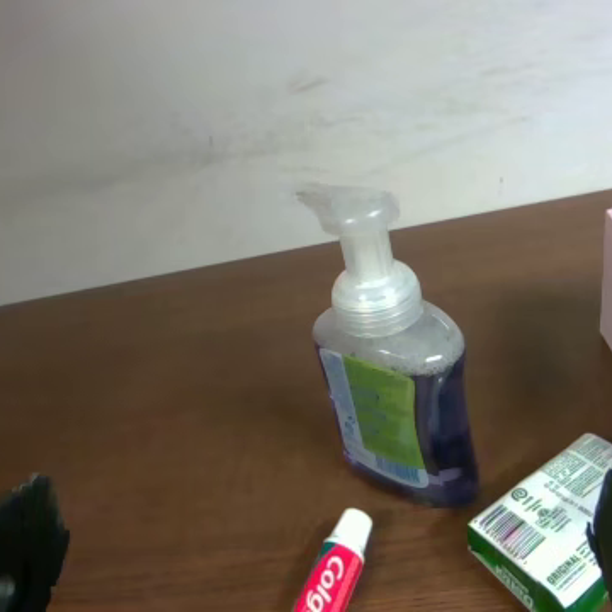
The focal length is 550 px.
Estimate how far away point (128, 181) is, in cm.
61.2
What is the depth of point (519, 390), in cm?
35.4
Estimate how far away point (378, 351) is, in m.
0.252
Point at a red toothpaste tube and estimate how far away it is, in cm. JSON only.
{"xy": [332, 575], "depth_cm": 24.6}
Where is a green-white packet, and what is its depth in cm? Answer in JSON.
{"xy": [555, 527], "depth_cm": 22.2}
